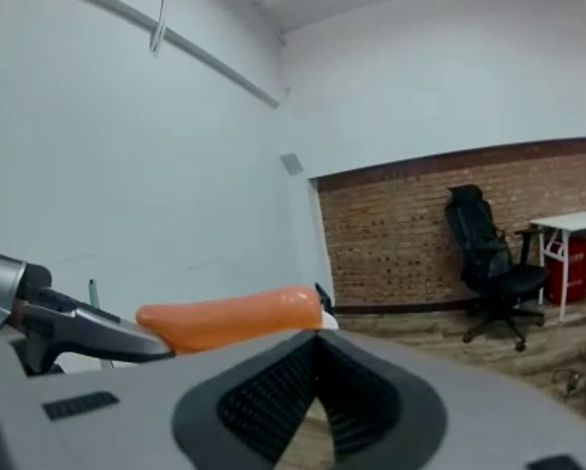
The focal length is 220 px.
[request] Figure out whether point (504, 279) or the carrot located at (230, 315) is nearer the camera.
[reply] The carrot located at (230, 315) is closer.
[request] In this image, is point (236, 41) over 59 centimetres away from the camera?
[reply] yes
